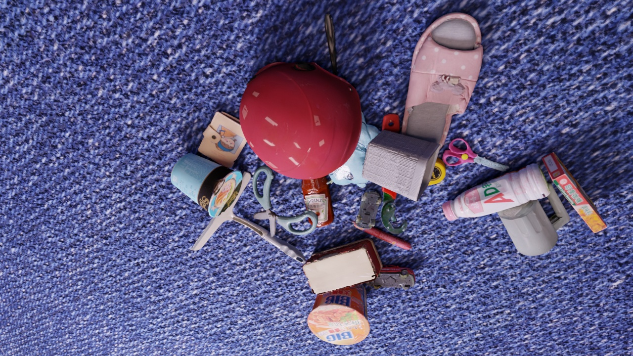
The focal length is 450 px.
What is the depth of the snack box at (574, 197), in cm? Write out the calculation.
Opposite edges: (545, 156), (602, 230)
Real span: about 17.7 cm
Span in the image = sqrt((602 - 545)^2 + (230 - 156)^2) = 93 px
Depth = focal length * real span / span in the image = 450 * 17.7 / 93 = 85.6 cm
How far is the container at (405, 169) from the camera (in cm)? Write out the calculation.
Opposite edges: (365, 153), (431, 173)
Real span: about 12.6 cm
Span in the image = sqrt((431 - 365)^2 + (173 - 153)^2) = 69 px
Depth = focal length * real span / span in the image = 450 * 12.6 / 69 = 82.2 cm
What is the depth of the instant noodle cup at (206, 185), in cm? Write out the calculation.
Opposite edges: (171, 174), (234, 198)
Real span: about 14.4 cm
Span in the image = sqrt((234 - 171)^2 + (198 - 174)^2) = 67 px
Depth = focal length * real span / span in the image = 450 * 14.4 / 67 = 96.7 cm
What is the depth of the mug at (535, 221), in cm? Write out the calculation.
Opposite edges: (511, 239), (565, 208)
Real span: about 12.4 cm
Span in the image = sqrt((565 - 511)^2 + (239 - 208)^2) = 62 px
Depth = focal length * real span / span in the image = 450 * 12.4 / 62 = 90.0 cm
